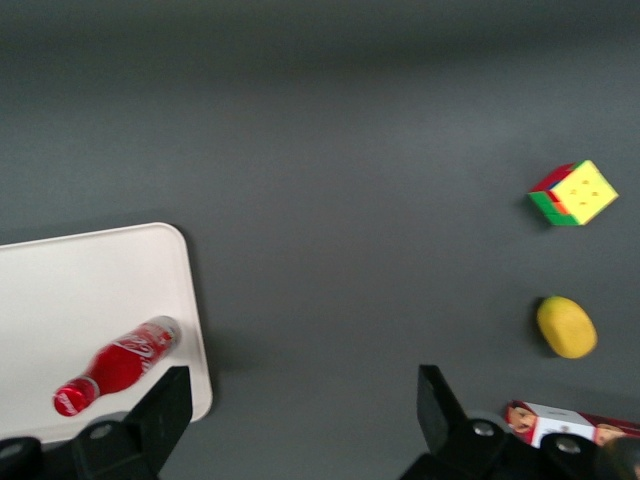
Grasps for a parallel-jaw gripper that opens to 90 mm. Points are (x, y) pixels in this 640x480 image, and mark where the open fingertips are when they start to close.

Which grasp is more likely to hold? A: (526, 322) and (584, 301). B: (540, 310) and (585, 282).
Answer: A

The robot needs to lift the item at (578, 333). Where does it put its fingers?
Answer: [[544, 293], [560, 358]]

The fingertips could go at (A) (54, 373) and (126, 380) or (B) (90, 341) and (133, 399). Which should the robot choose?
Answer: A

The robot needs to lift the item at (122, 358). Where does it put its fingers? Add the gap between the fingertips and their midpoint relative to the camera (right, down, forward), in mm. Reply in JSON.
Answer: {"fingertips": [[78, 360], [112, 401]], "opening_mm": 49, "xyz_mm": [-210, 129, 350]}

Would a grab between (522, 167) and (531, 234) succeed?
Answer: No

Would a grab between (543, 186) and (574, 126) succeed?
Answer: No

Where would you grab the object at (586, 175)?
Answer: [[558, 228], [572, 158]]

